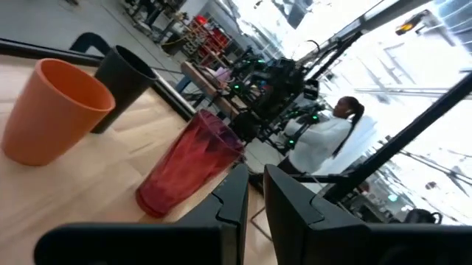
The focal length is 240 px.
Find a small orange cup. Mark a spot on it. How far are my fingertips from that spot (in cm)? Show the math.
Where the fingertips would meet: at (260, 176), depth ≈ 11.0 cm
Small orange cup: at (54, 110), depth ≈ 22.2 cm
Ahead = object depth − fingertip depth = 22.2 − 11.0 = 11.2 cm
Right of the fingertips ≈ -18.2 cm
Down from the fingertips ≈ -4.2 cm
Distance = √(ahead² + right² + down²) = √(11.2² + (-18.2)² + (-4.2)²) = 21.8 cm
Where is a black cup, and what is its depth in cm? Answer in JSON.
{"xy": [126, 81], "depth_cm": 34.4}
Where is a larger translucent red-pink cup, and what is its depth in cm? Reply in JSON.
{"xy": [187, 165], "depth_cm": 30.9}
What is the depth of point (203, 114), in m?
0.33
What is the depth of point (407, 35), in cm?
310.9
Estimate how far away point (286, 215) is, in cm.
7.3
